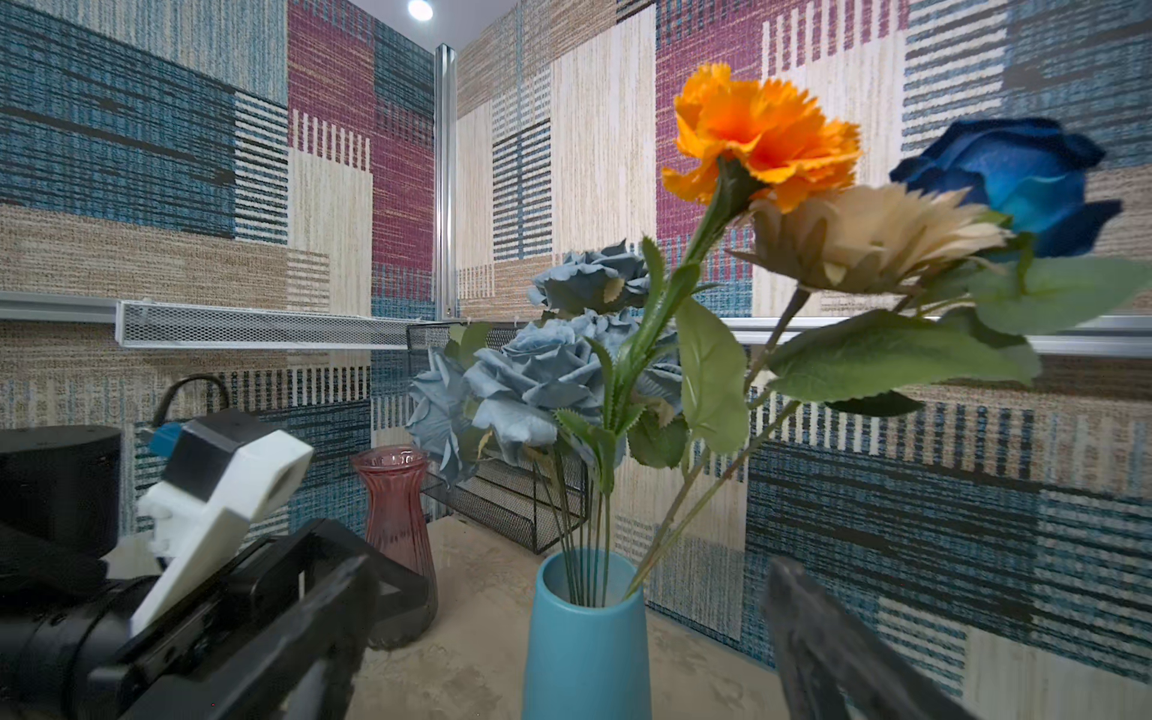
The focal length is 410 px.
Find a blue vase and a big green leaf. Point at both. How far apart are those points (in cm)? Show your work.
Blue vase: at (585, 673), depth ≈ 23.1 cm
Big green leaf: at (710, 348), depth ≈ 20.1 cm
Difference in the image plane ≈ 18.3 cm
Depth difference = 23.1 − 20.1 = 3.0 cm
Distance = √(difference in the image plane² + depth difference²) = √(18.3² + 3.0²) = 18.5 cm
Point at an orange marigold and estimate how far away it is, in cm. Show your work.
Pixel: (758, 123)
Opposite edges: (679, 128), (857, 158)
Apparent size = √((857 − 679)² + (158 − 128)²) = 181 px
Physical size ≈ 6.1 cm
Distance from the camera = focal length × physical size / apparent size = 410 × 6.1 / 181 = 13.8 cm
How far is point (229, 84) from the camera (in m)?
0.611
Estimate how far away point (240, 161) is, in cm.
62.7
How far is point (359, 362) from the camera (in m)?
0.781
